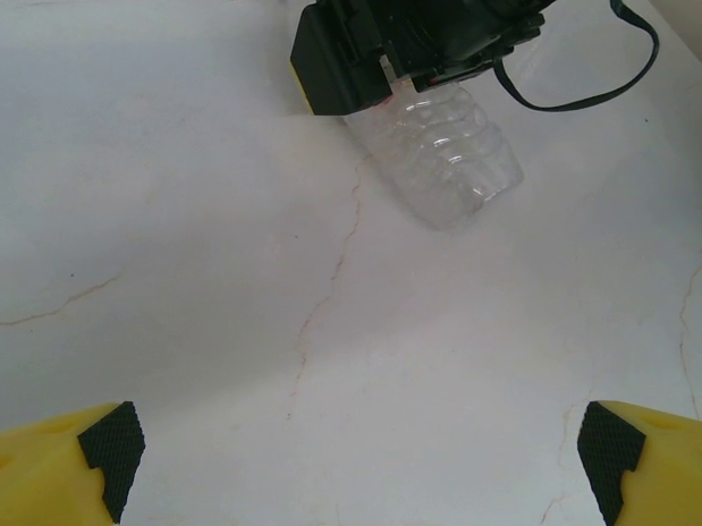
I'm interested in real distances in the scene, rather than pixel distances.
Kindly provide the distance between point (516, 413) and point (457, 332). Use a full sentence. A straight line from point (516, 413) to point (457, 332) would be 0.057 m long.
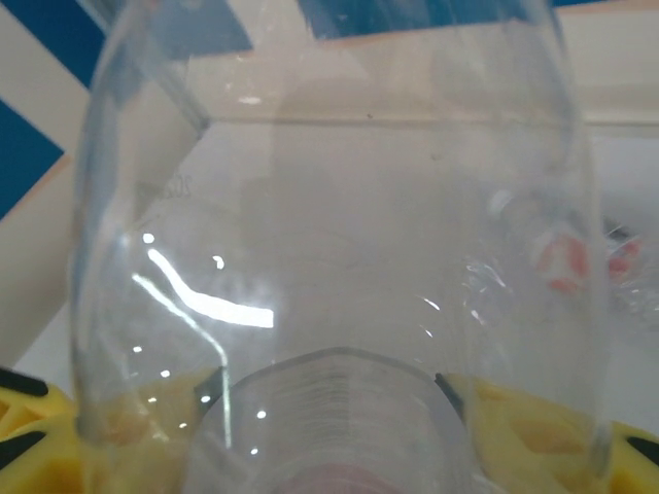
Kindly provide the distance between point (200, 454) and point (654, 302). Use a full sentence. A straight line from point (200, 454) to point (654, 302) would be 0.384 m long.
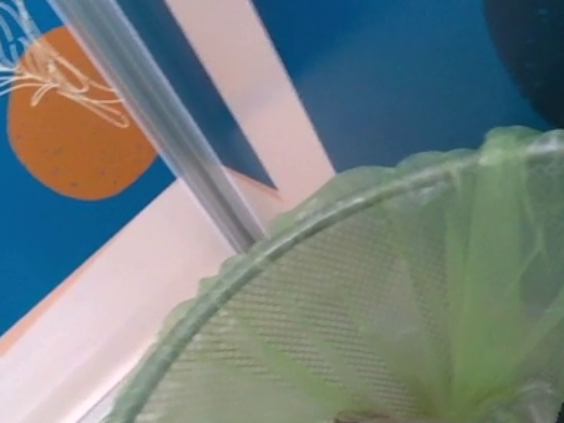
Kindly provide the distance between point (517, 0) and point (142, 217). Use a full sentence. A straight line from point (517, 0) to point (142, 217) would be 0.466 m long.
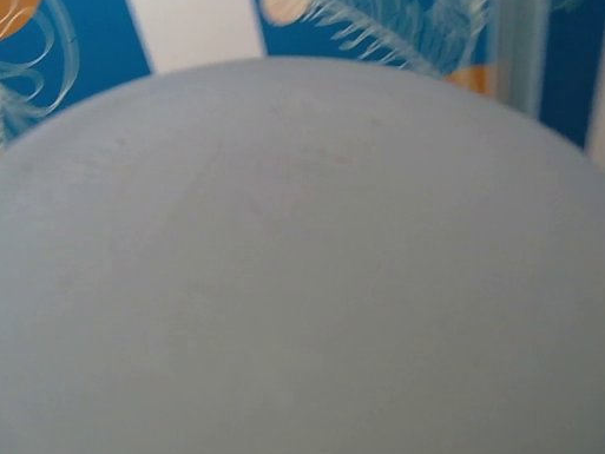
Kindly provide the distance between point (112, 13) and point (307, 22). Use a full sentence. A straight line from point (112, 13) to point (307, 22) would be 0.204 m long.
